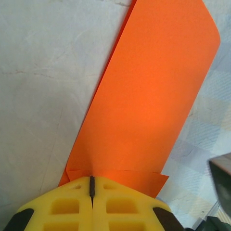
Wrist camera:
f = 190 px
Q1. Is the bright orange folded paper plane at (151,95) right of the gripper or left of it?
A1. right

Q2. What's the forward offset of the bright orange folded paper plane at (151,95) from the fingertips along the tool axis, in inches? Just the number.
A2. 1.3

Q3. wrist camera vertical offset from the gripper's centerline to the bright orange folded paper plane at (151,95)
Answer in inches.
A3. 1.4 up

